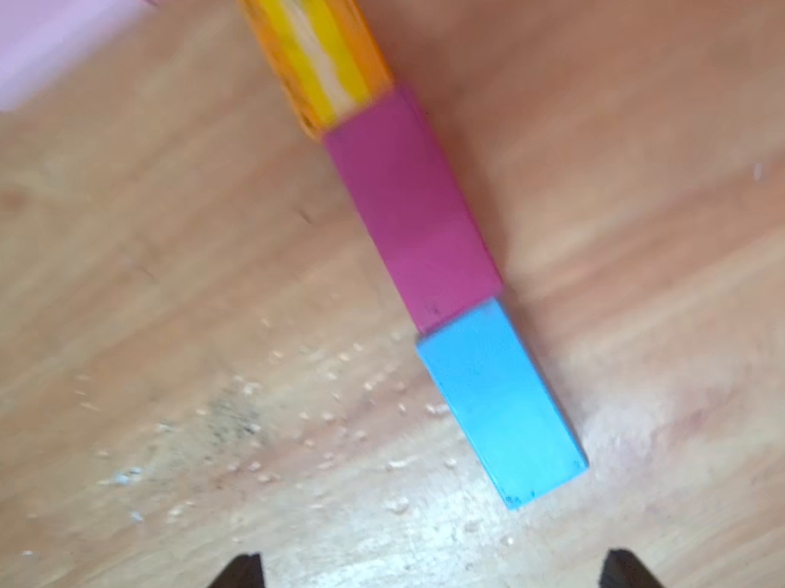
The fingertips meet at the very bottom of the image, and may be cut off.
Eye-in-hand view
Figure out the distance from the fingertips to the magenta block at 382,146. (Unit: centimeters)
about 10.1 centimeters
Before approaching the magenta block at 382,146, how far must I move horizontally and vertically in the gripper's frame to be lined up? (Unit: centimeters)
left 1.6 centimeters / up 5.9 centimeters
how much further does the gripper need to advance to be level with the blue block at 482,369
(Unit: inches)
about 2.5 inches
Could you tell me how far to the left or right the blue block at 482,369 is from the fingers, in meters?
right 0.013 meters
